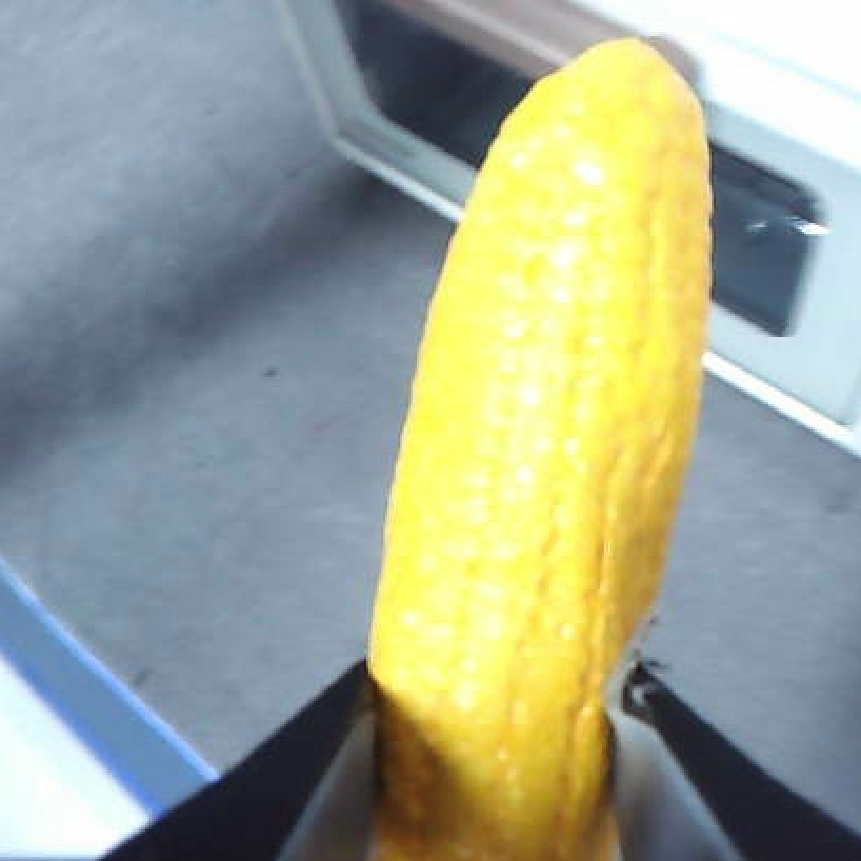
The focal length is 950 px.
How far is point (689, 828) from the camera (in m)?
0.093
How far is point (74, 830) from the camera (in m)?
0.401
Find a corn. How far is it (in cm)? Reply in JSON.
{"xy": [550, 430], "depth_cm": 10.7}
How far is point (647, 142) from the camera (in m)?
0.109
